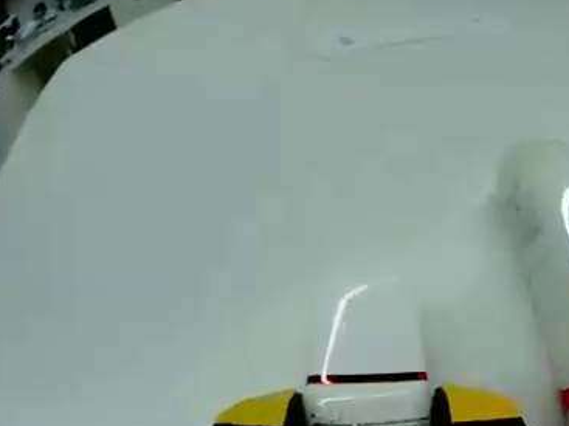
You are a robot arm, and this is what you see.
Of the point at [293, 400] and the point at [397, 28], the more remote from the camera is the point at [397, 28].
Comparing the point at [282, 89] and the point at [507, 214], the more distant object is the point at [282, 89].
The point at [152, 208] has a depth from the camera of 19.7 centimeters.
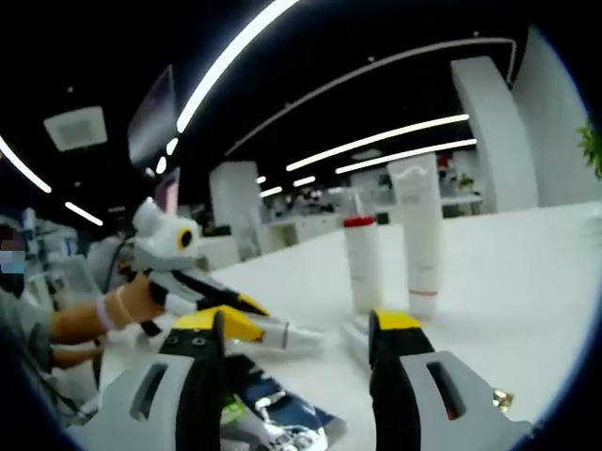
Of the point at [171, 202] and the point at [272, 247], the more remote from the camera is the point at [272, 247].
Comparing the point at [223, 189] and the point at [262, 378], the more distant object is the point at [223, 189].
The point at [155, 122] has a depth from the camera of 62.8 centimeters.
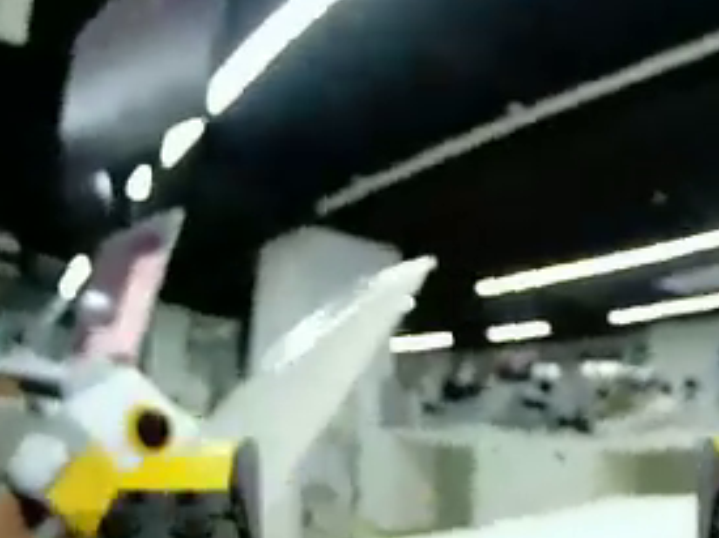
Of the point at [634, 280] and the point at [338, 71], the more remote from the camera is the point at [634, 280].
Comparing the point at [623, 40] and the point at [330, 56], the more distant object is the point at [330, 56].
The point at [691, 105] has a depth from the camera of 275.9 centimeters.
